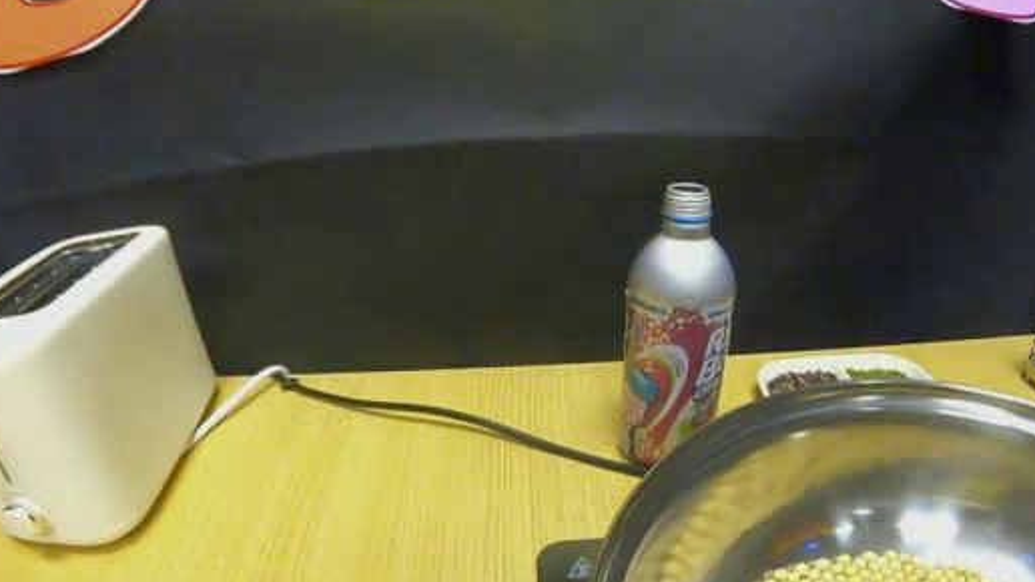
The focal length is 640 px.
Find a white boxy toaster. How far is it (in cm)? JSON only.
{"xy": [65, 368], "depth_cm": 28.0}
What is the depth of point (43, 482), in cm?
28.2
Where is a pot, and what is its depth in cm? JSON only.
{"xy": [947, 472], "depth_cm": 23.0}
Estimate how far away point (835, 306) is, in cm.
59.4
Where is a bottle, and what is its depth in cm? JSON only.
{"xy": [680, 287], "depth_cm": 31.3}
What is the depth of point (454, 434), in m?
0.43
